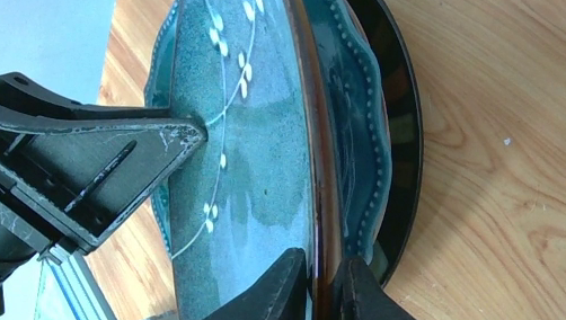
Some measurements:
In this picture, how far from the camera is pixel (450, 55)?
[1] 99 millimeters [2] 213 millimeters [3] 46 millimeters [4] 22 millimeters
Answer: 2
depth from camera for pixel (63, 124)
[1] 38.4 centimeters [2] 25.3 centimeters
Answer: 2
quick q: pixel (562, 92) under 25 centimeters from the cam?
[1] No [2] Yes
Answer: 2
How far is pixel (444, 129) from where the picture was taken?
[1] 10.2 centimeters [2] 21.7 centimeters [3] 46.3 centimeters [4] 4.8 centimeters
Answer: 2
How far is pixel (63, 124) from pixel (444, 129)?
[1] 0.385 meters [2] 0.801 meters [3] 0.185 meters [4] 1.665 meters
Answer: 3
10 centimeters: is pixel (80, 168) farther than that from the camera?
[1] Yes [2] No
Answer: 1
